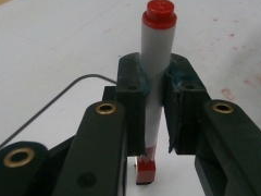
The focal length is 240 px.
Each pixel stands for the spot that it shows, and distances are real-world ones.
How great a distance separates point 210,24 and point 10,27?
10.19 inches

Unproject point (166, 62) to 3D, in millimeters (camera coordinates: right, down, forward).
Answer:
(15, -15, 97)

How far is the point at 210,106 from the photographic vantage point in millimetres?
78

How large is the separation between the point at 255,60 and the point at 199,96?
0.651 ft

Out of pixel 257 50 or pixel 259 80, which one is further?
pixel 257 50

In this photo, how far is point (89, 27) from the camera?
0.300 meters

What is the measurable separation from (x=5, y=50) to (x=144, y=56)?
0.233 meters

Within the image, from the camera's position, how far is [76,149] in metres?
0.061

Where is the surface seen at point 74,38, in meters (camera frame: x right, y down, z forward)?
(-0.067, -0.072, 0.284)

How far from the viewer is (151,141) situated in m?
0.122

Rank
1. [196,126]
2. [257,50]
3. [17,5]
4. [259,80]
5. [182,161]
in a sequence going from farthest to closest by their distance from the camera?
[17,5], [257,50], [259,80], [182,161], [196,126]

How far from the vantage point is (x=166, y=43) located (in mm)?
90

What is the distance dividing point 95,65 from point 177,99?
0.175 meters

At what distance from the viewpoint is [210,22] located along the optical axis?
0.300 m

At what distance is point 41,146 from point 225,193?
51mm

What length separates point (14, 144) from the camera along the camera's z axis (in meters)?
0.066

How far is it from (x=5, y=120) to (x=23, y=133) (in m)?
0.028

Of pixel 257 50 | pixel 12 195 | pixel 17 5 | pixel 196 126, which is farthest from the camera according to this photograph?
pixel 17 5

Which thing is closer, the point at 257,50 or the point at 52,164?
the point at 52,164

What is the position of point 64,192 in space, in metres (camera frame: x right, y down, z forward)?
(-0.013, 0.019, 0.050)

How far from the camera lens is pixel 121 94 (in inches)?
3.25

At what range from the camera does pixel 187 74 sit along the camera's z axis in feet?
0.308

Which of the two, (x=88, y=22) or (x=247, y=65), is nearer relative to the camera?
(x=247, y=65)
